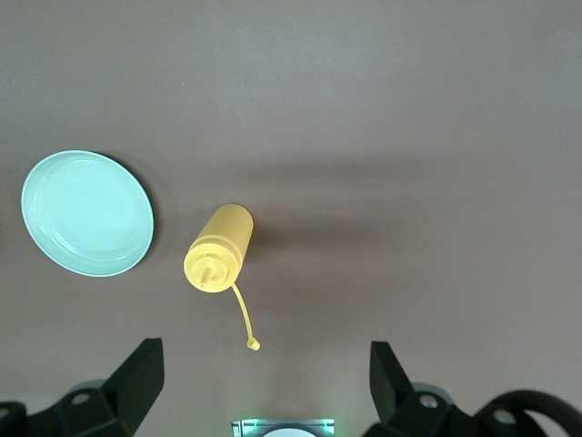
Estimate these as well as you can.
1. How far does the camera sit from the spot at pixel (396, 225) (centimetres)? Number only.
54.3
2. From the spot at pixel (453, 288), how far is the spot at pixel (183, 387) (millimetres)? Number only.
518
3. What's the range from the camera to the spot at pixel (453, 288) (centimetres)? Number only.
57.6
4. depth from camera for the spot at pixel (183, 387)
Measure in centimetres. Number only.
65.7
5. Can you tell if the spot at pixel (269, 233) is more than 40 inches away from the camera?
No.
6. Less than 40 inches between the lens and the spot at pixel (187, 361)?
Yes.
